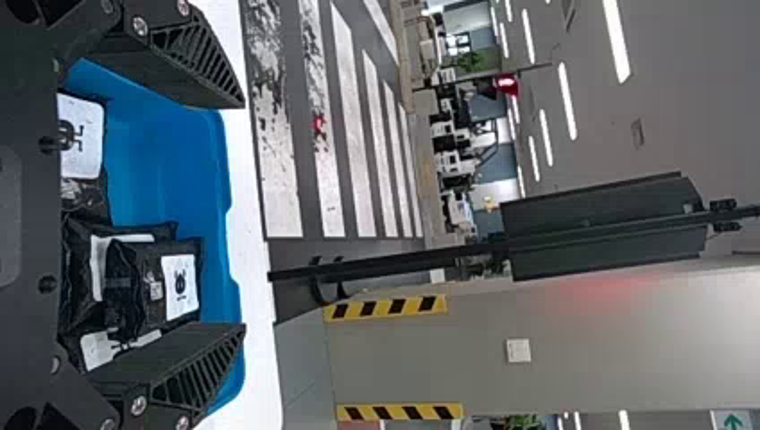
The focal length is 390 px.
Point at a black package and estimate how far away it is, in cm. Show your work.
Location: (151, 294)
Edge pixels: (153, 244), (153, 330)
Apparent size = 330 - 244 = 86 px
Actual size ≈ 7.6 cm
Depth = focal length · actual size / apparent size = 390 · 7.6 / 86 = 34.5 cm
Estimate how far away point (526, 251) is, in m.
1.550
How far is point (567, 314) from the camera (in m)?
2.115
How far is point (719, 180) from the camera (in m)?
2.672
